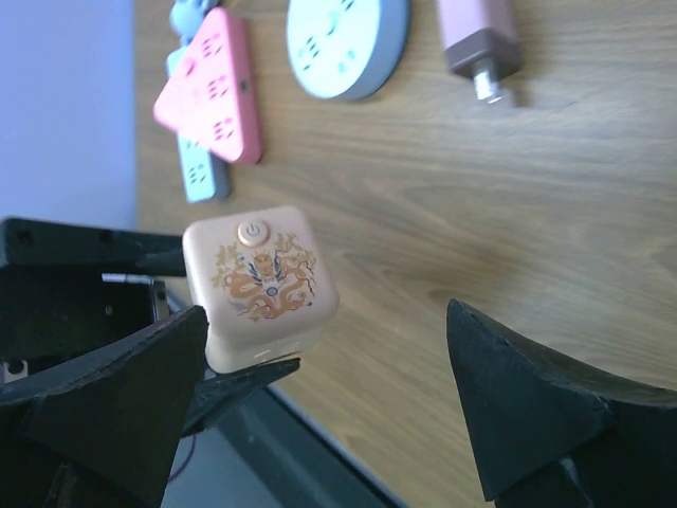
[request] Numbering the items starting from the image's right edge, which gets number 1, the pink adapter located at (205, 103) or the round white socket block located at (344, 42)?
[reply] The round white socket block.
[request] Taking the pink adapter as zero, is the gripper's sideways error toward the camera's right or left?
[reply] Right.
[request] Does the round white socket block located at (344, 42) fail to be nearer the lens than the pink adapter?
[reply] No.
[request] Of the statements the pink adapter is nearer or the round white socket block located at (344, 42) is nearer, regarding closeness to the lens, which one is an error?
[reply] The pink adapter is nearer.
